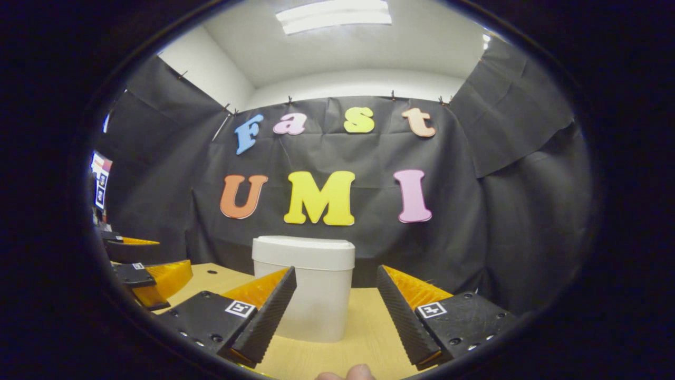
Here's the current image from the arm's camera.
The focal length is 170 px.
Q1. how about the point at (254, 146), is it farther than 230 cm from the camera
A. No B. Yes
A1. A

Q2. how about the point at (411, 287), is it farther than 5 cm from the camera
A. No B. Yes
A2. B

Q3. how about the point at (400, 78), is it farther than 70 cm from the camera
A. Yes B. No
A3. A

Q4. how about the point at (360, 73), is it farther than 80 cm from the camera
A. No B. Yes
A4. B

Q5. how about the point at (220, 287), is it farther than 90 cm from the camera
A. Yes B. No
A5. B

